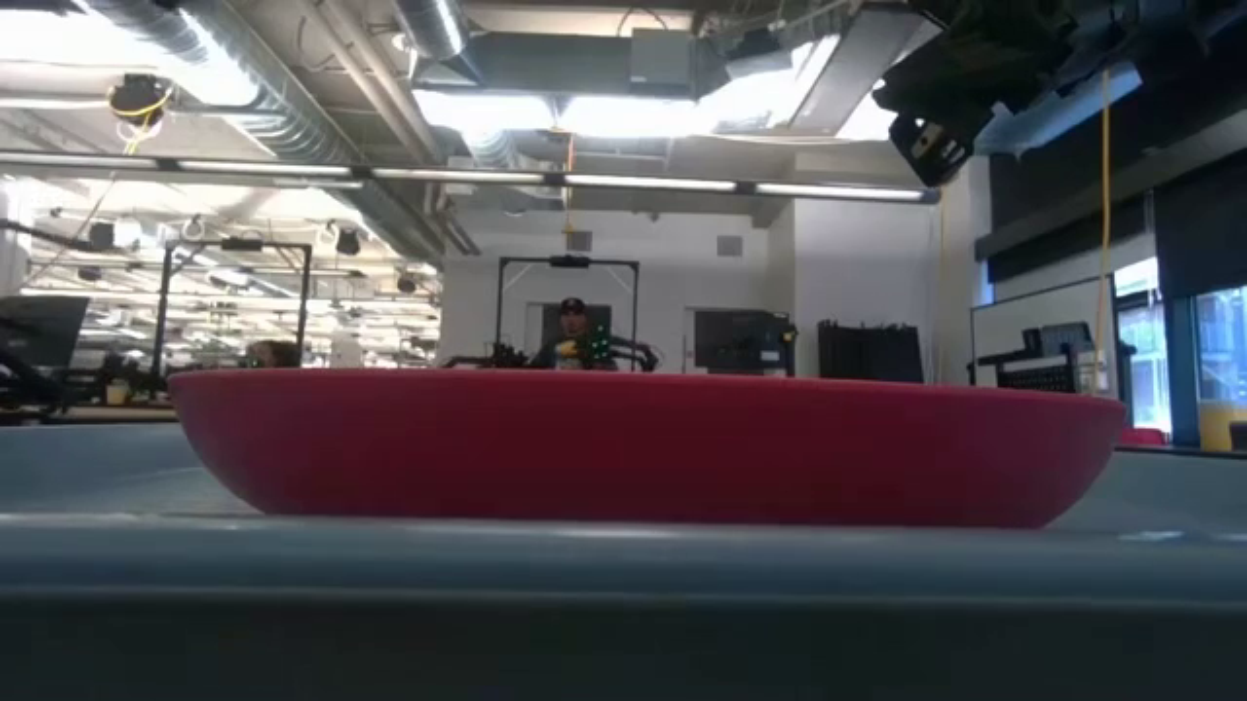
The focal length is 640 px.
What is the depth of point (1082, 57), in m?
0.355
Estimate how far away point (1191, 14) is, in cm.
37.6
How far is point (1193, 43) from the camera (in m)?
0.376
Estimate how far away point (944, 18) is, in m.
0.398
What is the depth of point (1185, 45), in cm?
38.0
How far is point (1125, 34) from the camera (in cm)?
35.0
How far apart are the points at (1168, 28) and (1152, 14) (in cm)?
2.3
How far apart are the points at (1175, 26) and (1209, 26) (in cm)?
4.5
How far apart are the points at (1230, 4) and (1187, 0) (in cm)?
3.4
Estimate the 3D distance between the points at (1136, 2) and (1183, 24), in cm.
5.0
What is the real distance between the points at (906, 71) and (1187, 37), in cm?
19.6
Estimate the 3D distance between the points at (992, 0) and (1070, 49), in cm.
5.0
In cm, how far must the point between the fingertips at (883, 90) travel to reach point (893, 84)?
0.9
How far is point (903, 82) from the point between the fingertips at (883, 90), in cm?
1.2
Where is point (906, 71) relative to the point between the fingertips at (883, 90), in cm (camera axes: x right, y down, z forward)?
0.9, -0.6, -0.9
